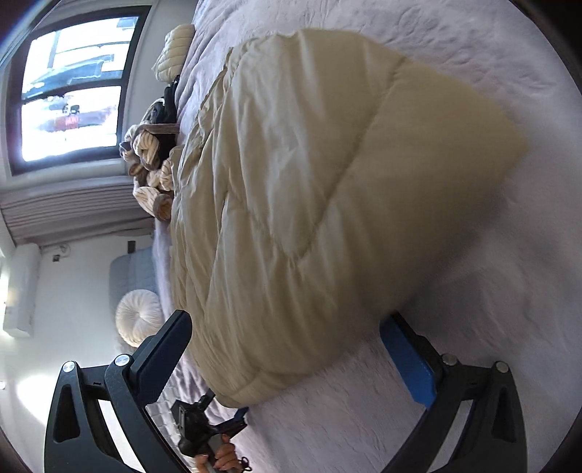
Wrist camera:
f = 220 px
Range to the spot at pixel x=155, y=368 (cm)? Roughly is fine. around 7 cm
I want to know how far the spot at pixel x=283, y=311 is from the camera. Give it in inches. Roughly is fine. around 4 in
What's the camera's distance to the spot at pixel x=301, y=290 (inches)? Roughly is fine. around 3 in
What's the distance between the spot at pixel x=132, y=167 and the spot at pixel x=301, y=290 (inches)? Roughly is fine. around 40 in
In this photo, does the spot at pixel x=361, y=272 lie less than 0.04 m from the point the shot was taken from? no
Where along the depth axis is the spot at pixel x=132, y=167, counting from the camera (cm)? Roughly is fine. around 76 cm
